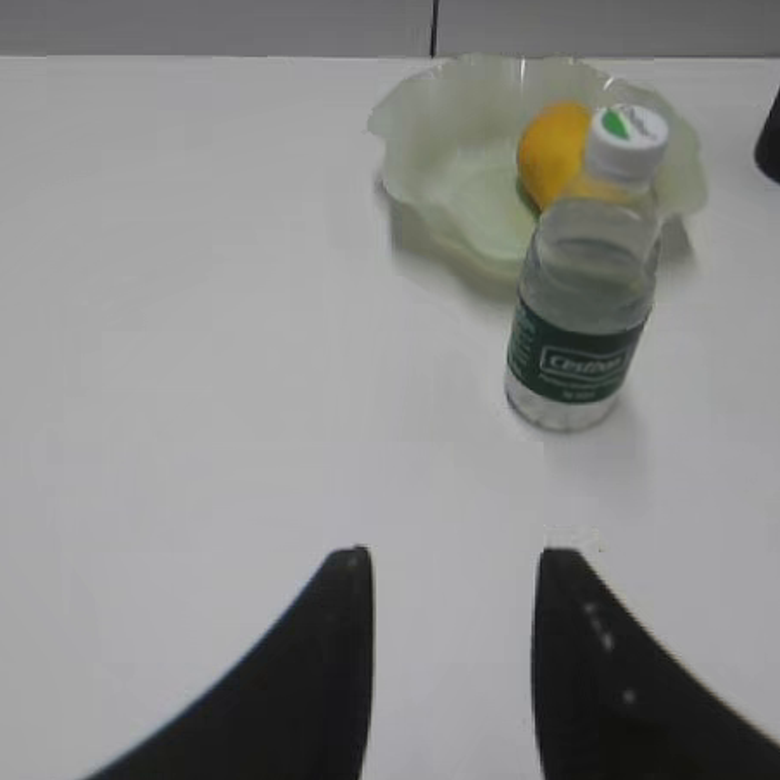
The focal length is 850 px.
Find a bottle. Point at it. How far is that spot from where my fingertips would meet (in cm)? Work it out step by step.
Where the fingertips would meet: at (449, 606), depth ≈ 12.0 cm
Bottle: at (589, 271), depth ≈ 36.3 cm
Forward = object depth - fingertip depth = 36.3 - 12.0 = 24.3 cm
Right of the fingertips ≈ 6.4 cm
Down from the fingertips ≈ -7.9 cm
Total distance = √(forward² + right² + down²) = √(24.3² + 6.4² + (-7.9)²) = 26.3 cm
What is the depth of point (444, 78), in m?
0.57
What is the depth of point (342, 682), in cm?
9.1
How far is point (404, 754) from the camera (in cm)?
33.3
